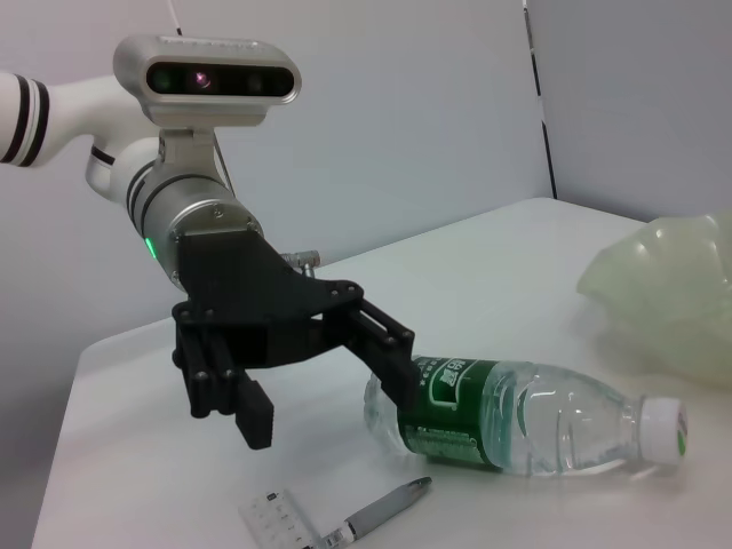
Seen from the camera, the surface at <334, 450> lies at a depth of 45.8 cm.
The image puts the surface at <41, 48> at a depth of 71.6 cm.
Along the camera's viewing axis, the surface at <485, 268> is 70.5 cm out.
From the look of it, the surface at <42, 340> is 79.1 cm from the camera.
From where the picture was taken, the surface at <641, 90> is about 68.1 cm away.
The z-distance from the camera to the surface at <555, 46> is 80.4 cm.
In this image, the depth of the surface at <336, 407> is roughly 51.0 cm.
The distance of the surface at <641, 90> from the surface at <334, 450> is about 46.8 cm.
